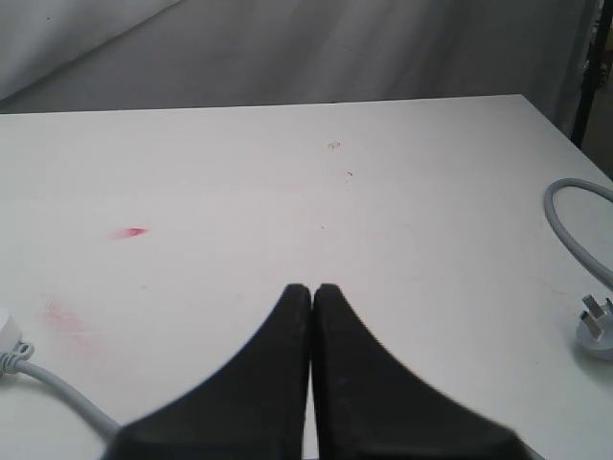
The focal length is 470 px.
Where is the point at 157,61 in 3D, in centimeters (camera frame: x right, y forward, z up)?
(-28.9, 92.6, 28.7)

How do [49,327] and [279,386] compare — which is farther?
[49,327]

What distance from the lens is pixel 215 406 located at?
63 millimetres

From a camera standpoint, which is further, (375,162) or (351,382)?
(375,162)

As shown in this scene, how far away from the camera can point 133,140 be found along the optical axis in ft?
1.936

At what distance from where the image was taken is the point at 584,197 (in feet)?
1.498

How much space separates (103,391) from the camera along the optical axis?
0.301 meters

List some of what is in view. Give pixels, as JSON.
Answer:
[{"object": "cord", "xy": [67, 395]}]

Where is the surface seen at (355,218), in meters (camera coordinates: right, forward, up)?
(0.047, 0.444, -0.008)

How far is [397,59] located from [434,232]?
24.40 inches

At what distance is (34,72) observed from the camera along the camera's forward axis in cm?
92.0

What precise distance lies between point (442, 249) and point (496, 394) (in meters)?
0.136

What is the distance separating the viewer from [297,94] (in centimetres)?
98.1

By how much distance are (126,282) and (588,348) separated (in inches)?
13.04

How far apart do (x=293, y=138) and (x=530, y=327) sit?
1.138ft

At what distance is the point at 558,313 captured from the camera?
34.2 centimetres

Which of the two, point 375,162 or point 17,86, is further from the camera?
point 17,86

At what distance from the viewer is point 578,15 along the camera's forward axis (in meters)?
0.906
